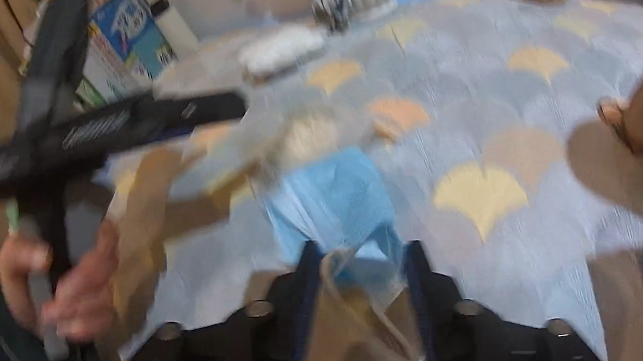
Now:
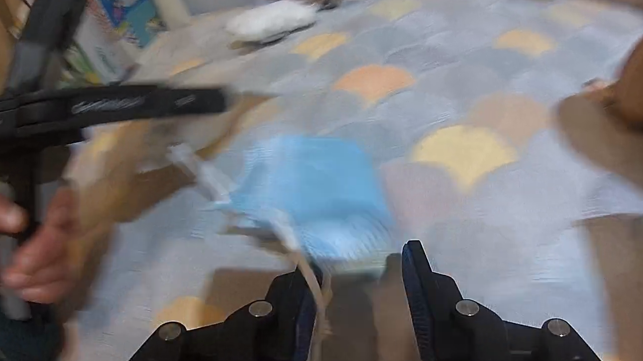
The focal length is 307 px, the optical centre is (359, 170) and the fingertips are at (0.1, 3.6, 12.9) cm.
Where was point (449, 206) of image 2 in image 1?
[467, 249]
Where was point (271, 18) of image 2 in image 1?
[280, 50]
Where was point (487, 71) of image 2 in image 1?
[501, 101]
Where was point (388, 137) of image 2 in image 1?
[409, 182]
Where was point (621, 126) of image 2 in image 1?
[633, 151]
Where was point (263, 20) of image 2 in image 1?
[272, 53]
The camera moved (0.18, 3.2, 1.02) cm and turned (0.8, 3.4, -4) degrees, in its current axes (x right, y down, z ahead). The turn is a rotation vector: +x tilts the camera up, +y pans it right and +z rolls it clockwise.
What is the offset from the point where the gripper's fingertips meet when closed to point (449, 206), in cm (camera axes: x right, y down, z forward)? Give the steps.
Match in image 1: (467, 249)
Lens distortion: too large to triangulate
Depth by eye ≈ 15.0 cm
Right of the camera = (x − centre x) × depth / focal length = (449 − 359) × 15.0 / 307 = 4.4 cm
Down from the camera = (y − centre y) × depth / focal length = (206 − 170) × 15.0 / 307 = 1.8 cm
From the fingertips = (right, down, depth) − fingertips = (4.4, 1.8, 15.0) − (0.1, 3.6, 12.9) = (4.3, -1.8, 2.1) cm
If I closed now, would that point be between the fingertips? no
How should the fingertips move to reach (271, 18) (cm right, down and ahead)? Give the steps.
Match in image 1: (280, 50)
Lens distortion: too large to triangulate
Depth by eye ≈ 28.5 cm
Right of the camera ≈ -9.2 cm
Down from the camera ≈ -16.0 cm
From the fingertips = (right, down, depth) − fingertips = (-9.2, -16.0, 28.5) − (0.1, 3.6, 12.9) = (-9.3, -19.6, 15.6) cm
If I closed now, would that point be between the fingertips? no
